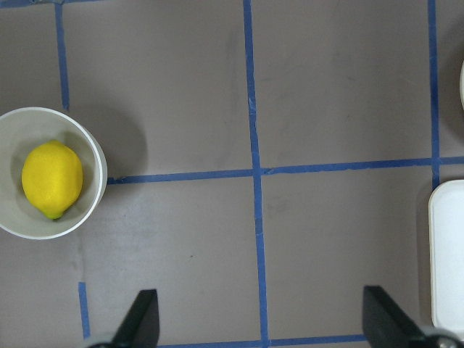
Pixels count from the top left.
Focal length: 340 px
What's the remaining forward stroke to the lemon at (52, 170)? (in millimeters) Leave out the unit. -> 244
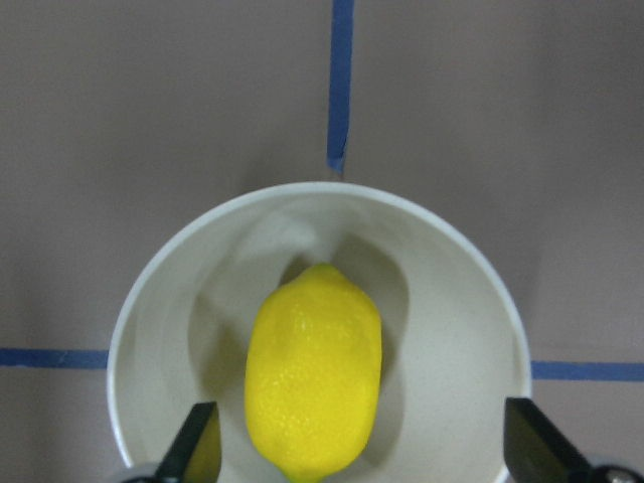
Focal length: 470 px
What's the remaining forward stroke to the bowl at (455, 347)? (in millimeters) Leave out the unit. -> 46
